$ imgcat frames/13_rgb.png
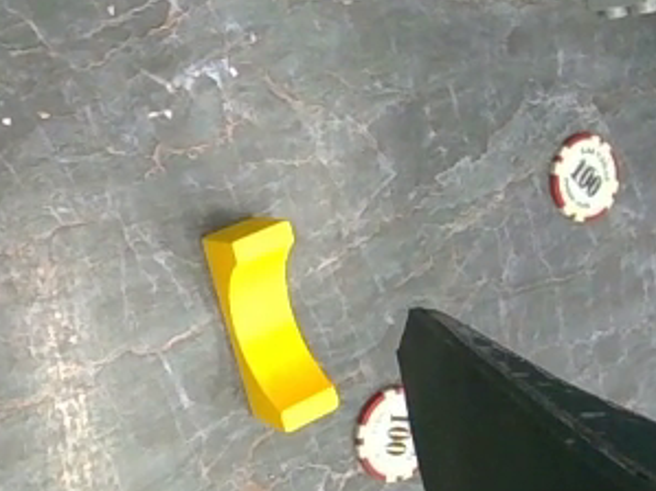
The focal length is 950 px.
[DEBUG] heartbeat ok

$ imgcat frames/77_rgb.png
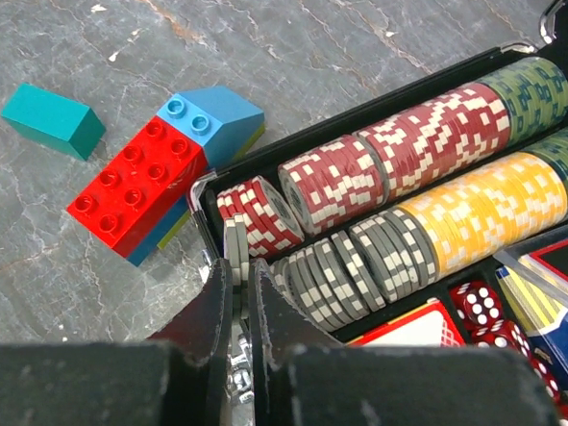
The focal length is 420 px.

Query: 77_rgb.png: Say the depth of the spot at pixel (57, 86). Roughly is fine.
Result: The camera is separated from the spot at pixel (57, 86) by 27 cm.
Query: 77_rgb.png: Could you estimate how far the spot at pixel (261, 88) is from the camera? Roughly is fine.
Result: The estimated depth of the spot at pixel (261, 88) from the camera is 27 cm.
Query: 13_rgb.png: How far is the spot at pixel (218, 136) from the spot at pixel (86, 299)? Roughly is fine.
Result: distance from the spot at pixel (218, 136) to the spot at pixel (86, 299) is roughly 8 cm
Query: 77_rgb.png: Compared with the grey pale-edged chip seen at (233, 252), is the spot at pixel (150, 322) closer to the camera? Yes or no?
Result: no
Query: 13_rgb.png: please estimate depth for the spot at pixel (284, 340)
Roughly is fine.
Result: In camera coordinates, the spot at pixel (284, 340) has a depth of 37 cm.
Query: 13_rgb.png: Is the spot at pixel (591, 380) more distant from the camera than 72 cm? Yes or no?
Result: no
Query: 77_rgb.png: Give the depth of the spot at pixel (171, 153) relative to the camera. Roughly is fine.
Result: The spot at pixel (171, 153) lies at roughly 19 cm from the camera.
